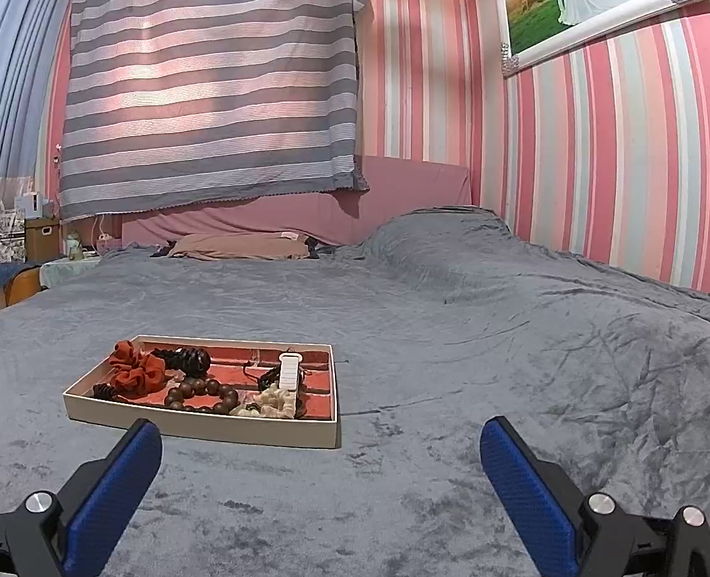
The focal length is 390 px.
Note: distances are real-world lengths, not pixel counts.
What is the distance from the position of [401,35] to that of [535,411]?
234.5 centimetres

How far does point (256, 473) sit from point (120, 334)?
0.500 meters

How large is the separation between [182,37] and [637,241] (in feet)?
7.710

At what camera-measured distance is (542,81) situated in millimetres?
1457

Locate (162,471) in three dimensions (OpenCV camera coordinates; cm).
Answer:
(-17.9, 17.2, 30.3)

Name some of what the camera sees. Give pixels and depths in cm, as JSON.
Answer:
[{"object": "white clip", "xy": [290, 372], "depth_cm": 45.1}, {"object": "cream scrunchie", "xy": [271, 404], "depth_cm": 43.1}]

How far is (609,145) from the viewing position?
1122 millimetres

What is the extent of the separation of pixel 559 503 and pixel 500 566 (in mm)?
245

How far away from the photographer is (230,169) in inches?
75.09

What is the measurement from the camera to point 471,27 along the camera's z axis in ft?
6.519

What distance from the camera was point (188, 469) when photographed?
0.315m

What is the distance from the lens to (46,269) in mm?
1606

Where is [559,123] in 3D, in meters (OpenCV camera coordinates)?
(0.885, -0.709, 1.391)

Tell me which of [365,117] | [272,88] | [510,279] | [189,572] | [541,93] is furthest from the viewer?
[365,117]

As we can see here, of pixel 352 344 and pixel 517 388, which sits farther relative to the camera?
pixel 352 344

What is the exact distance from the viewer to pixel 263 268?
1448 millimetres

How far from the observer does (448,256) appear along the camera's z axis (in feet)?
3.983

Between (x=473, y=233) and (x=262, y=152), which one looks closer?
(x=473, y=233)
